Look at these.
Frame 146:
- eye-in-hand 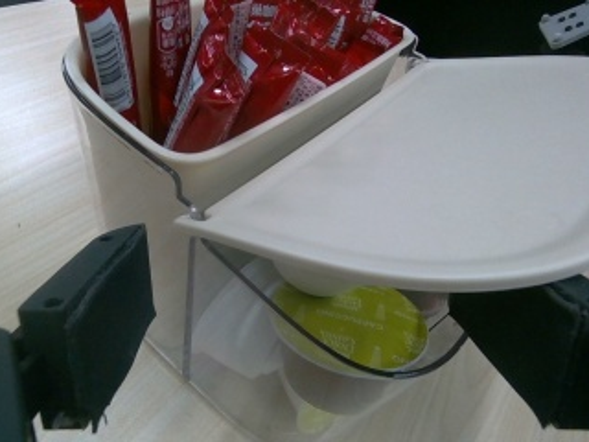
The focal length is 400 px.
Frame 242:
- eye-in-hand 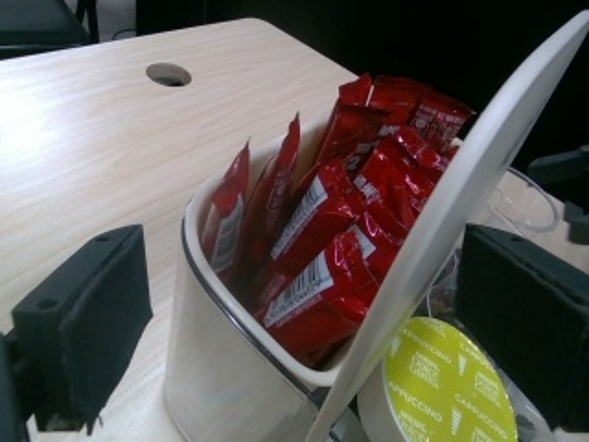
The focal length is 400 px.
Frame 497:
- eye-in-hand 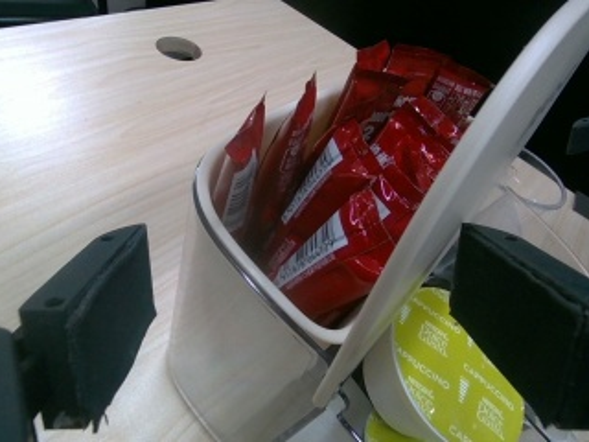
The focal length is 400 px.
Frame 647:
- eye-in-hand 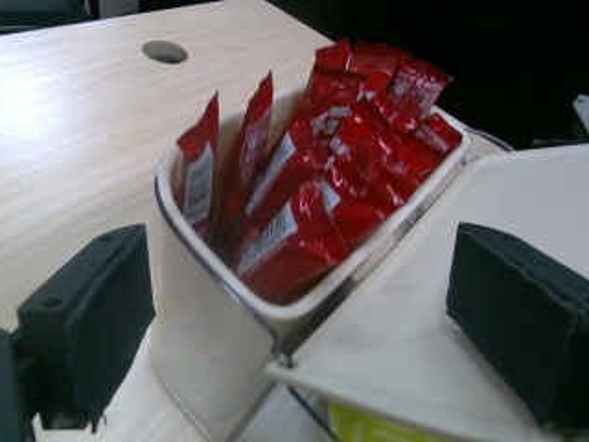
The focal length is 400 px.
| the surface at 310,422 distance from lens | 16.1 cm |
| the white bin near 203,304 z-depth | 13.3 cm |
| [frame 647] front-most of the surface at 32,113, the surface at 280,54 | The surface at 32,113 |
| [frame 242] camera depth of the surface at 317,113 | 46.9 cm |
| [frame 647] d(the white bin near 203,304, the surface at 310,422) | 7.1 cm |
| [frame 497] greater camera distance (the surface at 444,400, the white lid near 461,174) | The surface at 444,400 |
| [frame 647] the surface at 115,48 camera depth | 40.5 cm |
